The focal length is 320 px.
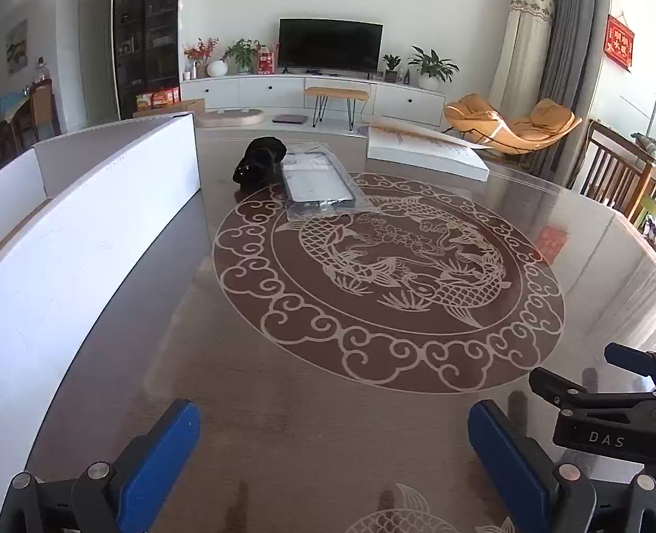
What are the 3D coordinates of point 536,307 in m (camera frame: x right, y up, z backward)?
(0.197, -0.033, -0.259)

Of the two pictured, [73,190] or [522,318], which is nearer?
[73,190]

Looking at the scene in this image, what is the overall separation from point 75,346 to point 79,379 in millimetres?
26

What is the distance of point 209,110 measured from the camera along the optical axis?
271.4 cm

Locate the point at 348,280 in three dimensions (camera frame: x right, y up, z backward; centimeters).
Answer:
(1.7, -1.2, -26.3)

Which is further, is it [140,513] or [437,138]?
[437,138]

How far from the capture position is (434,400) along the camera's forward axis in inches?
7.18

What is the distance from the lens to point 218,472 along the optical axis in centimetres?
13.8

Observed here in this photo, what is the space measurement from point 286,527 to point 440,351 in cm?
15.3

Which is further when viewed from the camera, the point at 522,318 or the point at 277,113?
the point at 277,113

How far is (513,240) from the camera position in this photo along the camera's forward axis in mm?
348

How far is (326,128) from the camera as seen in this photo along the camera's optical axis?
8.162 ft

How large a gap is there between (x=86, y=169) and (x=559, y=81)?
10.053 feet

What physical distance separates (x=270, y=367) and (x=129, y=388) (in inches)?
3.83

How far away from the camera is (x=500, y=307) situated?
0.25m

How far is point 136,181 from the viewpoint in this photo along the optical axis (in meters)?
0.24

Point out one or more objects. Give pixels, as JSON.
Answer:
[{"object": "white box wall", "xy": [52, 272]}, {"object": "clear plastic packet", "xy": [316, 183]}]

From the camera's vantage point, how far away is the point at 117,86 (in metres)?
2.58
